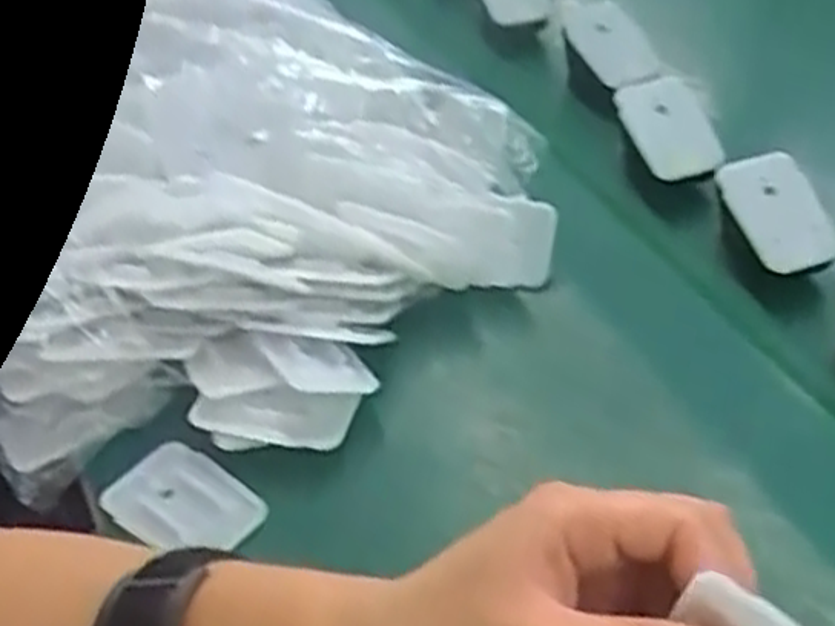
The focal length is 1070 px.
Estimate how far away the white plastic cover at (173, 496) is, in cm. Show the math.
Edges: (132, 466), (236, 547)
True size: about 5.6 cm
Size in the image = sqrt((236 - 132)^2 + (547 - 466)^2) = 132 px
Depth = focal length * true size / size in the image = 1070 * 5.6 / 132 = 45.4 cm
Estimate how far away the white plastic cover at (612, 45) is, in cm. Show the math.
Edges: (577, 2), (642, 81)
True size: about 6.3 cm
Size in the image = sqrt((642 - 577)^2 + (81 - 2)^2) = 102 px
Depth = focal length * true size / size in the image = 1070 * 6.3 / 102 = 66.1 cm
